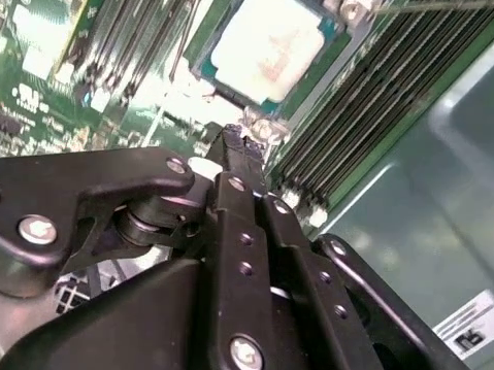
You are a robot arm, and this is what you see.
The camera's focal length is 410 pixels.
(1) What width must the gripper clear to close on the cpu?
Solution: ~0.043 meters.
